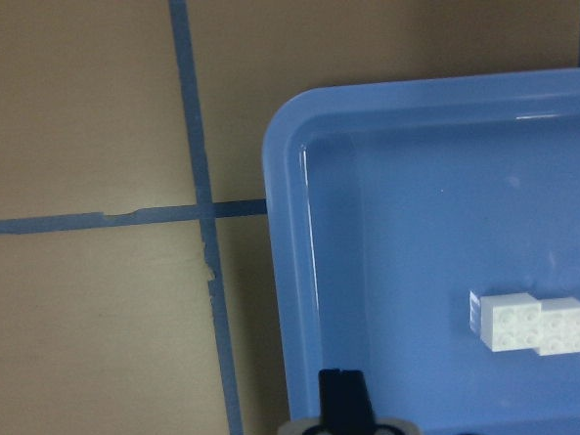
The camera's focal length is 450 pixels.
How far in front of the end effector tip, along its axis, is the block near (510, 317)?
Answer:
13.0cm
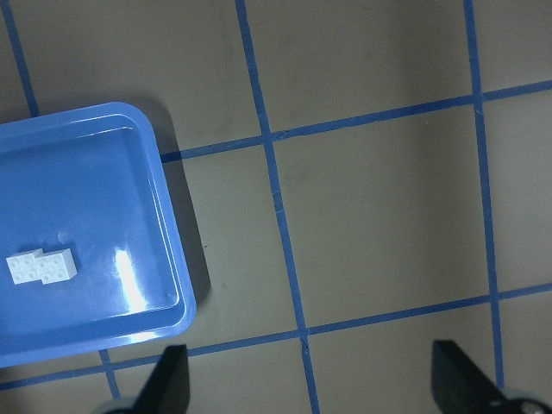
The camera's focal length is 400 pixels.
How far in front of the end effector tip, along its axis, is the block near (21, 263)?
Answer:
28.8cm
